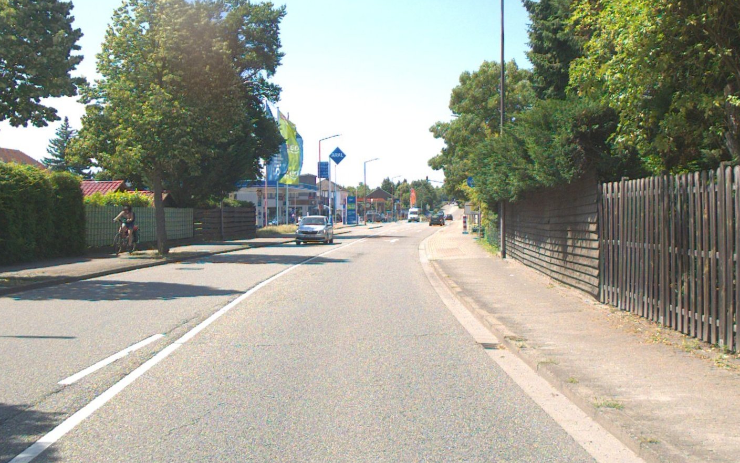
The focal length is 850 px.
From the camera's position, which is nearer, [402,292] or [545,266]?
[402,292]

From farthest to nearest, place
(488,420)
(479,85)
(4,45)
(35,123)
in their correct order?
1. (479,85)
2. (35,123)
3. (4,45)
4. (488,420)

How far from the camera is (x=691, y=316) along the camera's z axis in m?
10.0

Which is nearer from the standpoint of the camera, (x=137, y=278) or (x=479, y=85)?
(x=137, y=278)

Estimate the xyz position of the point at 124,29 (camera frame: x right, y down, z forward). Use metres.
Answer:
(-8.07, -6.31, 27.61)

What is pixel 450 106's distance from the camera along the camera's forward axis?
2083 inches

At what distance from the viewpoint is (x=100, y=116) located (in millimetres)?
27998

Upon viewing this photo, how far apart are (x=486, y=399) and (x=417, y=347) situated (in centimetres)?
285

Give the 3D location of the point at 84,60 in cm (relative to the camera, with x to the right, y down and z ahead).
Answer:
(-576, -330, 1697)

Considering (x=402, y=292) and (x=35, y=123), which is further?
(x=35, y=123)

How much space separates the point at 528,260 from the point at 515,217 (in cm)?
341

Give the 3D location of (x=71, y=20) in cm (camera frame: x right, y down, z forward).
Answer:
(-600, -404, 1689)

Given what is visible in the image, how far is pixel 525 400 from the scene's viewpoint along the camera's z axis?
7069mm

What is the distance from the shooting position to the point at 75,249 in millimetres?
28483

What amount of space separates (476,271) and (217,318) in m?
11.1

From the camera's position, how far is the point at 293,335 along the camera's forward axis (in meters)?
10.6

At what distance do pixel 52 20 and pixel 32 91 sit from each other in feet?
5.13

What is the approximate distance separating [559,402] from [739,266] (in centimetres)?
293

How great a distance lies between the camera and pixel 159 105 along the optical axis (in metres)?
27.8

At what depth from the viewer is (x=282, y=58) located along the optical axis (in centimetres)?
6073

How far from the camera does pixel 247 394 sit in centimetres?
709

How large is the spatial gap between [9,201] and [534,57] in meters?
15.9

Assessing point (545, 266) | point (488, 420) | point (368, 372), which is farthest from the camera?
point (545, 266)
